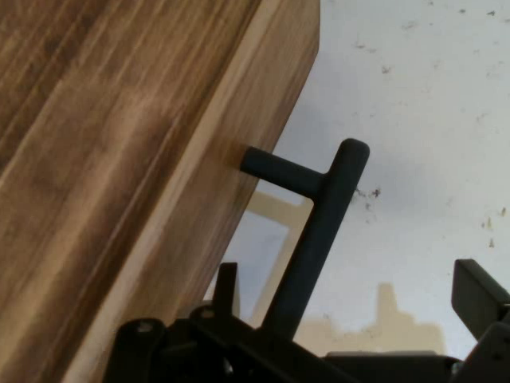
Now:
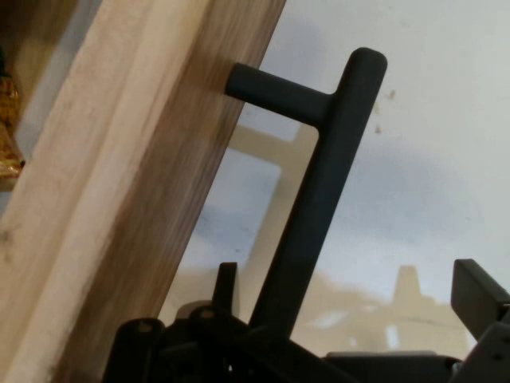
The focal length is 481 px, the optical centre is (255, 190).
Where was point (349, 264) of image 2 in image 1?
hidden
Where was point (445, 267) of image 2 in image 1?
out of view
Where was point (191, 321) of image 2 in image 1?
on the gripper
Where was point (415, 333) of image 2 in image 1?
out of view
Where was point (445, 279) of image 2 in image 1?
out of view
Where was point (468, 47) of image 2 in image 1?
out of view
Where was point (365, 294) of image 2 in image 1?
out of view
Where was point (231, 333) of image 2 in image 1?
on the gripper
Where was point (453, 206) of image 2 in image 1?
out of view
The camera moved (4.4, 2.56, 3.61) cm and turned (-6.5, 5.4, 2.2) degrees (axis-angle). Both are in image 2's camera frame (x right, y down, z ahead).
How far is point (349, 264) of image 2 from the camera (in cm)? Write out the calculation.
In image 1: hidden, so can't triangulate
Depth ≈ 24.1 cm
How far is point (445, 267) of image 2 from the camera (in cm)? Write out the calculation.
In image 1: out of view, so can't triangulate
Depth ≈ 23.8 cm
